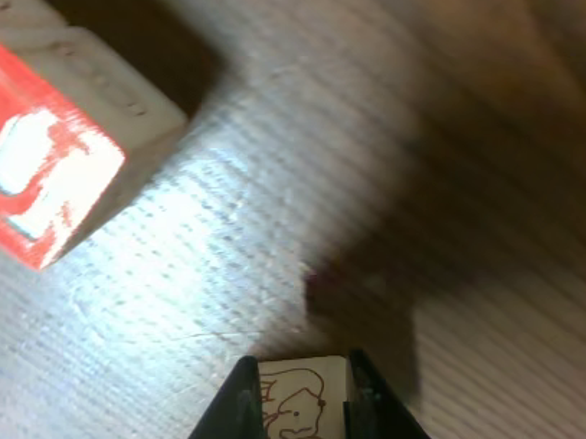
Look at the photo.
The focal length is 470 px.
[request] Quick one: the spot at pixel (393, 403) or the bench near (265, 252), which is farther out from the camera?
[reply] bench near (265, 252)
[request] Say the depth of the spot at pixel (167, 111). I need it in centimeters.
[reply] 9.4
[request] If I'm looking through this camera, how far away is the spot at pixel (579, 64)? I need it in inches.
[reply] 3.4
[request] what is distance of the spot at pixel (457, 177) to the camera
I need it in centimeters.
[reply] 9.6
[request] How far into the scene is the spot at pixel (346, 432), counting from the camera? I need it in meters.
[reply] 0.087
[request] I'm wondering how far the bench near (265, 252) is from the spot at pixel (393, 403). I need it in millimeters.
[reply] 48
